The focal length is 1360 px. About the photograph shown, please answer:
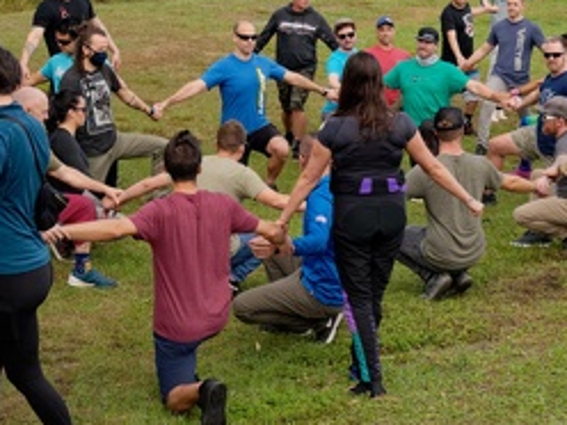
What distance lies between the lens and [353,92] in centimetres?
663

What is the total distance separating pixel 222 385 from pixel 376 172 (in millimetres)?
1260

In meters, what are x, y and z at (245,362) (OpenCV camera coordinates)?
(-0.20, 0.82, 7.44)

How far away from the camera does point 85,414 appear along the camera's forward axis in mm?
6756

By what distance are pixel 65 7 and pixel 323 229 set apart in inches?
183

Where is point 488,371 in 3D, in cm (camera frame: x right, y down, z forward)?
(108, 83, 705)

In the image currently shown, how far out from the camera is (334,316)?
7.43m

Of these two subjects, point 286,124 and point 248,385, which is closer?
point 248,385

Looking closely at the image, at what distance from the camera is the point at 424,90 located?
10.0 m

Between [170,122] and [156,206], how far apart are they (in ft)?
28.1

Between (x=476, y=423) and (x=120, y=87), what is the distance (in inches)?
183

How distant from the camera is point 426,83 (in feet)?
32.8

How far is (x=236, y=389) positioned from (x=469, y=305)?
1.99 metres

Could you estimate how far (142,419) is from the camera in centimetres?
658

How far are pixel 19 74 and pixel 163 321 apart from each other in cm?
148

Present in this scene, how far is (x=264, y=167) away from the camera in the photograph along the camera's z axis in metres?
12.7

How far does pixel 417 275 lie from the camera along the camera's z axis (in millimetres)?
8823

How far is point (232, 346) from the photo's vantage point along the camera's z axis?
774 centimetres

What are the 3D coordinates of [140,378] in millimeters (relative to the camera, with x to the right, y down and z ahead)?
(-751, 884, 7326)
